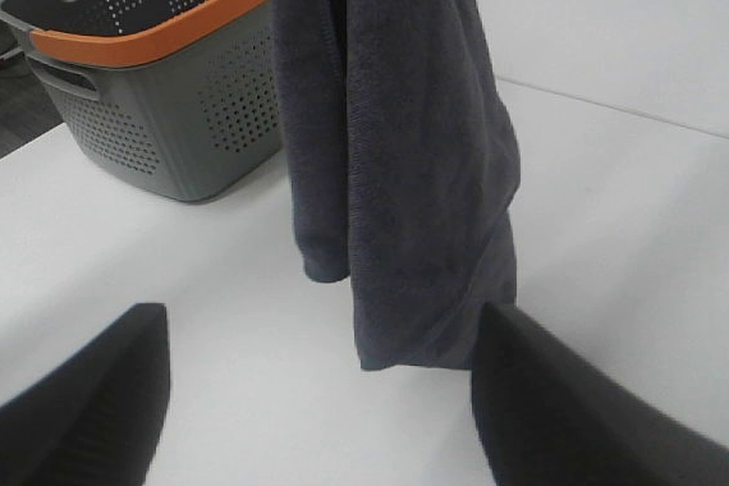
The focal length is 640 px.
**Question:** To centre the grey perforated basket @ (175,114) in the shot, which way should the camera pan, right or left?
**Answer:** Left

**Question:** Which way should the gripper drift, left or right, to bump into the grey perforated basket @ (175,114)?
**Answer:** Left

